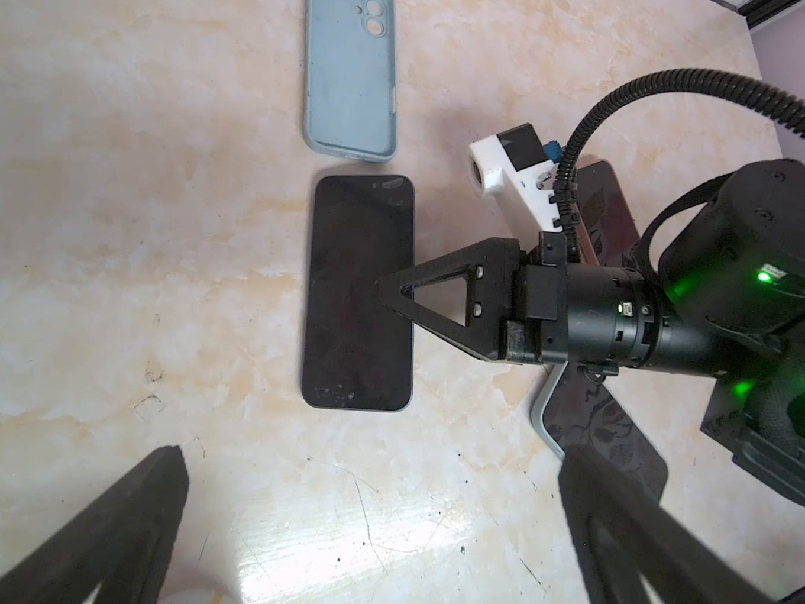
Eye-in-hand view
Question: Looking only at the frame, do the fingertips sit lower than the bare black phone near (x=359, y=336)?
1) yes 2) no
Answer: 1

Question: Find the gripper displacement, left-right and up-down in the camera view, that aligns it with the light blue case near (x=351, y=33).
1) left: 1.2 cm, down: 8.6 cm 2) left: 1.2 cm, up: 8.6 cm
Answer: 2

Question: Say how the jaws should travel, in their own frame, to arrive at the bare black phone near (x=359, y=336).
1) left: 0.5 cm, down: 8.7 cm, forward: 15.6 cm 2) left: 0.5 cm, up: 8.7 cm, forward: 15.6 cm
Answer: 1

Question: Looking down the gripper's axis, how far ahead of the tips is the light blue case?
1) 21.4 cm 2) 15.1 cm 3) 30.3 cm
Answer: 3

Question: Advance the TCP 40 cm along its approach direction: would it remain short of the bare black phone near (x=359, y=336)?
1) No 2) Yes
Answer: 1

